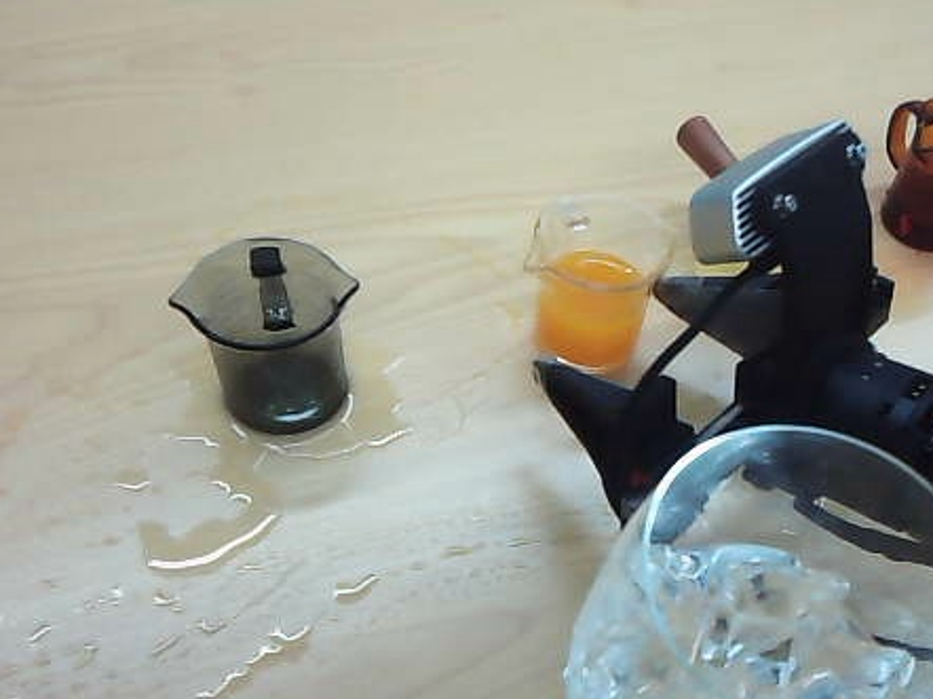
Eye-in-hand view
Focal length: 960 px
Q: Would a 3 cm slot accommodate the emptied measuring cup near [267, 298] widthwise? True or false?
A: False
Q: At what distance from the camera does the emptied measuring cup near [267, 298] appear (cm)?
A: Approx. 39.7 cm
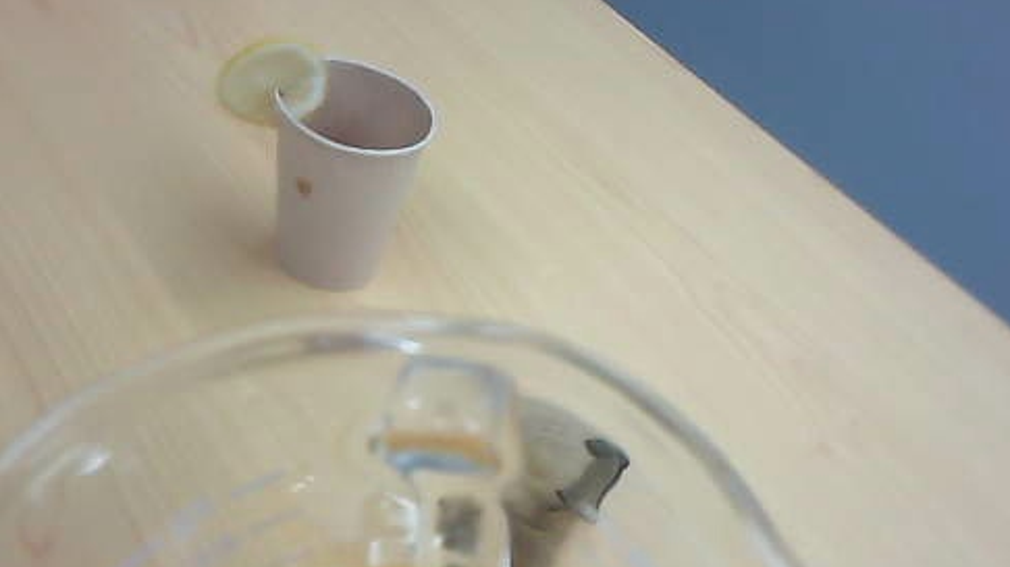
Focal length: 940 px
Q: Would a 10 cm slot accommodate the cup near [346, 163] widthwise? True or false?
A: True
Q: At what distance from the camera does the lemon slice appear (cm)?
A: Approx. 40.9 cm
